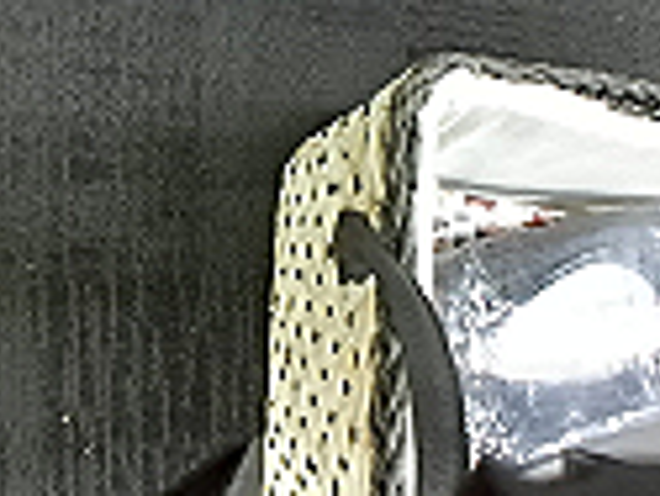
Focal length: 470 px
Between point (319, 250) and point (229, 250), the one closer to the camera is point (319, 250).
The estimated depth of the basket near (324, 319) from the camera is 231 mm.
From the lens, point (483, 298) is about 293 mm away.
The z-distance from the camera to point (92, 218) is 294 mm.
